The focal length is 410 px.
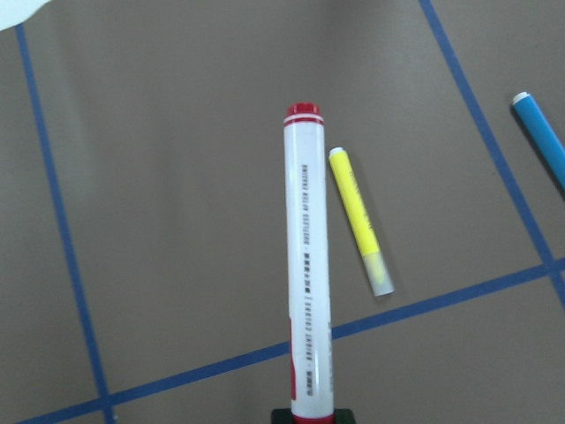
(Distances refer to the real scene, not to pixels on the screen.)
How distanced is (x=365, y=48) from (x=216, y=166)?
17.8 cm

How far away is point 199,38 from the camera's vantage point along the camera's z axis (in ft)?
1.332

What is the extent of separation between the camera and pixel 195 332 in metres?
0.361

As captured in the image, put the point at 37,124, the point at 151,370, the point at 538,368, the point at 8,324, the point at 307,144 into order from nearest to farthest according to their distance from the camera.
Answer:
the point at 307,144 → the point at 538,368 → the point at 151,370 → the point at 8,324 → the point at 37,124

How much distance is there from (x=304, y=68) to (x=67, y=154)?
24.6 centimetres

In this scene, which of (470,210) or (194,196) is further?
(194,196)

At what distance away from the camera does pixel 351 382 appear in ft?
1.108

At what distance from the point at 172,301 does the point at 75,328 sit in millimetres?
95

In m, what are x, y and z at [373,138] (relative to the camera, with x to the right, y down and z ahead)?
(0.082, -0.068, 0.368)

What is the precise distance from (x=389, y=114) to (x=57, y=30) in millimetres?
353

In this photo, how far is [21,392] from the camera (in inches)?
14.67

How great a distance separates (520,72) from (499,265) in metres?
0.172

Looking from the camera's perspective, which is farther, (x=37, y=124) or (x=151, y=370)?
(x=37, y=124)

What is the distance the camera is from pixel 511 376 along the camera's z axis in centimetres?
32.3

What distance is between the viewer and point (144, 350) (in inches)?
14.34

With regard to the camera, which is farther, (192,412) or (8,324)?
(8,324)

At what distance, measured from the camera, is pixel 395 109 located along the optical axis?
0.370m

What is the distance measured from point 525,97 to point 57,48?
452 mm

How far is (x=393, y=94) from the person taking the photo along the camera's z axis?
0.373 meters

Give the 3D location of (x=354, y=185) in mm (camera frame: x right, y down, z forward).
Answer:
(62, -25, 352)

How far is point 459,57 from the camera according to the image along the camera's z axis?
1.215ft

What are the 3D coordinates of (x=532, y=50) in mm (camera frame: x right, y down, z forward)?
(223, -145, 363)

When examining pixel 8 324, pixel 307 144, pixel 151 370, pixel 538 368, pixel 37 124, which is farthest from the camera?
pixel 37 124
